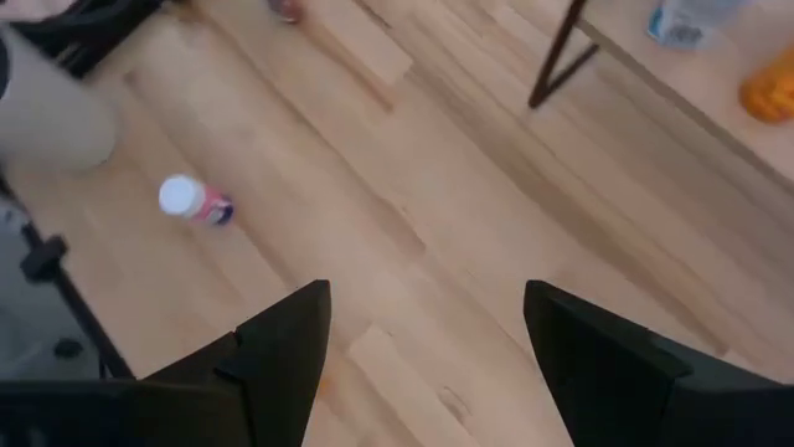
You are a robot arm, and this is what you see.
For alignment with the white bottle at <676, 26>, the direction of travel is right.
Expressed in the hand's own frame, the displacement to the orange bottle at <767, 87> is 215 mm right, 50 mm up and 160 mm forward.
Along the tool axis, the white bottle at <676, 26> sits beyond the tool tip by 185 mm.
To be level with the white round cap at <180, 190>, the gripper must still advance 275 mm.
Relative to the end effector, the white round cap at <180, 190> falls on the left.
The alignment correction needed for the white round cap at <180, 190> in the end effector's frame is 215 mm left and 46 mm down.
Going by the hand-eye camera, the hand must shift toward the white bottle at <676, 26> up.
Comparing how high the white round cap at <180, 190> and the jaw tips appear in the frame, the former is higher.
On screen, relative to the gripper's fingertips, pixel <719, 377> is lower.
